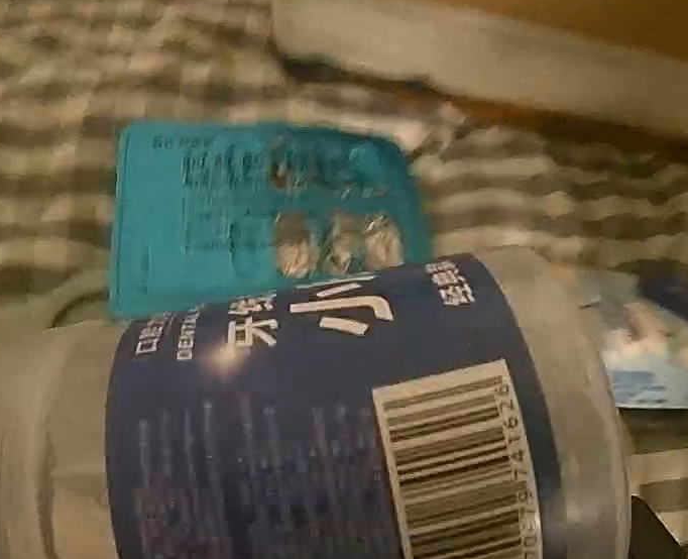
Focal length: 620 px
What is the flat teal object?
It looks like a blister pack with some foil bubbles.
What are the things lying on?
A checkered cloth
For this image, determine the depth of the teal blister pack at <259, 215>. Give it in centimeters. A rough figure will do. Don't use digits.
Eighteen centimetres.
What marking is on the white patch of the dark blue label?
It has a black barcode with digits beside it.
